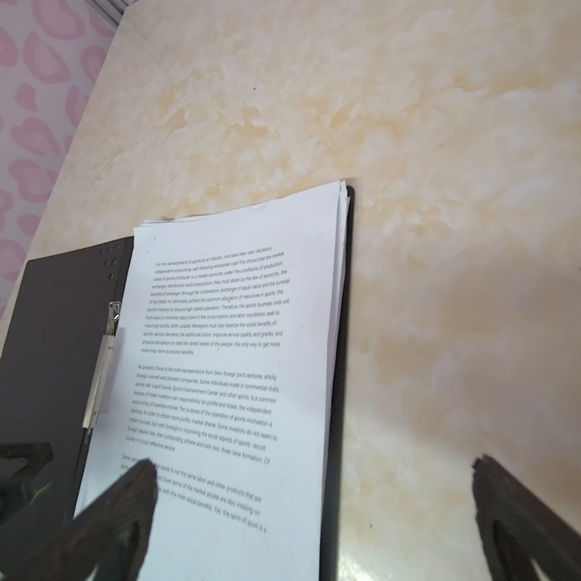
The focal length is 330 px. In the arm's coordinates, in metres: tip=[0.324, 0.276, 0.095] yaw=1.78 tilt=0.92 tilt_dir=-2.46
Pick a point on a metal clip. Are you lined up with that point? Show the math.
Metal clip: at (105, 362)
Where the gripper would land, going straight down: (395, 447)
Error right in the image: about -0.250 m
Error up in the image: about 0.055 m
Image right, in the arm's axes = (cos(yaw), sin(yaw)) = (cos(1.78), sin(1.78)) = (-0.208, 0.978)
Image up, in the arm's axes = (-sin(yaw), cos(yaw)) = (-0.978, -0.208)
Move = error right * image right + error up * image up = -0.250 * (-0.208, 0.978) + 0.055 * (-0.978, -0.208) = (-0.002, -0.256) m
Goal = tip + move = (0.324, 0.276) + (-0.002, -0.256) = (0.322, 0.020) m
Length of the move = sqrt((-0.002)^2 + (-0.256)^2) = 0.256 m
Lined up (within 0.02 m)? 0.256 >= 0.02, so no
